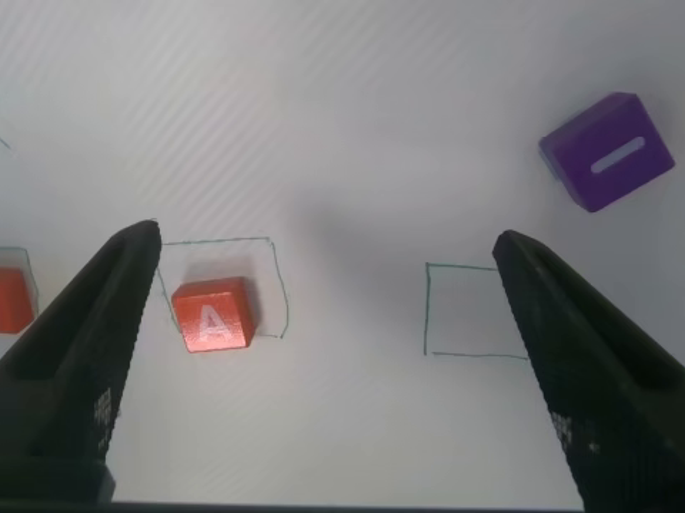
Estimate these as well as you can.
<question>Could you tell me whether the orange block at (x=213, y=312) would fit into a gap 0.05 m wide? Write 1 for yes and 0 for no.</question>
<answer>1</answer>
<question>How far does the orange block at (x=213, y=312) lie from the point of view of this shot, in metres? Digits only.</question>
<answer>0.203</answer>
